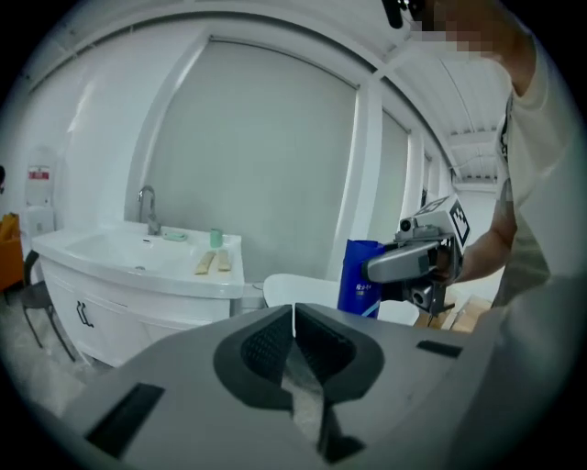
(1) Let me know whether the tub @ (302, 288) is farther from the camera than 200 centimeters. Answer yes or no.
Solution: No.
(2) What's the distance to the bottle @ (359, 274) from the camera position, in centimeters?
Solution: 13.3
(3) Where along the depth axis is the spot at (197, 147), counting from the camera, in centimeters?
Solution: 74.7
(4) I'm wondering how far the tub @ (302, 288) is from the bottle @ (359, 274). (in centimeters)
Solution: 79.5
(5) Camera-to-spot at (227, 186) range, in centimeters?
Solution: 87.1
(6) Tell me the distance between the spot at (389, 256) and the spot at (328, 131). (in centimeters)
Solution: 132.4
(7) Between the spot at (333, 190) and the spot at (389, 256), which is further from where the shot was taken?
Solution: spot at (333, 190)
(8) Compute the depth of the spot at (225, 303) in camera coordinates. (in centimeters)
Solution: 35.9
